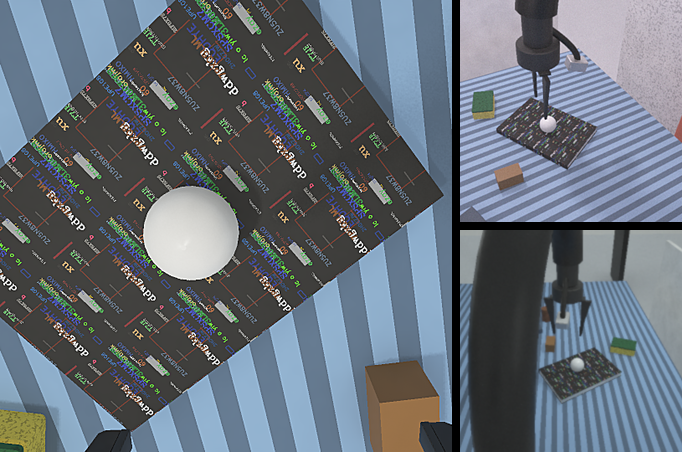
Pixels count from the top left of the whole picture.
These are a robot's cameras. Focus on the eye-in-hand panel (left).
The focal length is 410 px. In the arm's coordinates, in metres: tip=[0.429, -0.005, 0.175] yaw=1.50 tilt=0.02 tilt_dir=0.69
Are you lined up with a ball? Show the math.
Ball: pixel (191, 233)
Going straight down, the gripper lands at: (268, 266)
Error right in the image ≈ -0.031 m
Error up in the image ≈ 0.032 m
Image right, in the arm's axes = (cos(yaw), sin(yaw)) = (cos(1.50), sin(1.50)) = (0.071, 0.997)
Image up, in the arm's axes = (-sin(yaw), cos(yaw)) = (-0.997, 0.071)
Move = error right × image right + error up × image up = -0.031 × (0.071, 0.997) + 0.032 × (-0.997, 0.071) = (-0.034, -0.029) m
Goal = tip + move = (0.429, -0.005) + (-0.034, -0.029) = (0.395, -0.034) m
Distance to move = √((-0.034)² + (-0.029)²) = 0.045 m
Lined up (within 0.02 m)? 0.045 ≥ 0.02, so no
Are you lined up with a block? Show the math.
Block: pixel (399, 405)
Going straight down, the gripper lands at: (268, 266)
Error right in the image ≈ 0.069 m
Error up in the image ≈ -0.075 m
Image right, in the arm's axes = (cos(yaw), sin(yaw)) = (cos(1.50), sin(1.50)) = (0.071, 0.997)
Image up, in the arm's axes = (-sin(yaw), cos(yaw)) = (-0.997, 0.071)
Move = error right × image right + error up × image up = 0.069 × (0.071, 0.997) + (-0.075) × (-0.997, 0.071) = (0.080, 0.063) m
Goal = tip + move = (0.429, -0.005) + (0.080, 0.063) = (0.509, 0.058) m
Distance to move = √(0.080² + 0.063²) = 0.102 m
Lined up (within 0.02 m)? 0.102 ≥ 0.02, so no
